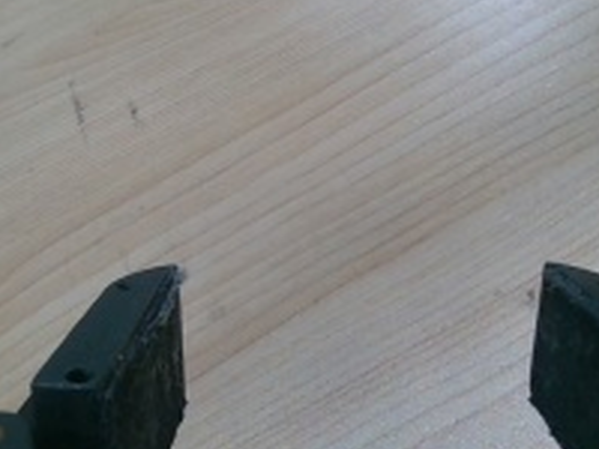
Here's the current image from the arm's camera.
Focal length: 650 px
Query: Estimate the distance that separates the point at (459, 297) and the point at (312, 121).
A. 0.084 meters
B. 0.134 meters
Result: A. 0.084 meters
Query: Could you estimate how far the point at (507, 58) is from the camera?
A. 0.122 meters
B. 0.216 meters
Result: B. 0.216 meters
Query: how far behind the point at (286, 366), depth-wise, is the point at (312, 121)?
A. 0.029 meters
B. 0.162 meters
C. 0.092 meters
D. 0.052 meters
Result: D. 0.052 meters
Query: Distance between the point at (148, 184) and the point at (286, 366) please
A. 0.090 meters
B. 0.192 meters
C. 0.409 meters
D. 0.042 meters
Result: A. 0.090 meters
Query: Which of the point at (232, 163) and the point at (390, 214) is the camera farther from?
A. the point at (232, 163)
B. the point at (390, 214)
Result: A. the point at (232, 163)
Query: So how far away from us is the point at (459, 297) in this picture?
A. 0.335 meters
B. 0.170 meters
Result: B. 0.170 meters
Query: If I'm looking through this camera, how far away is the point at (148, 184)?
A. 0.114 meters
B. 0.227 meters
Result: B. 0.227 meters
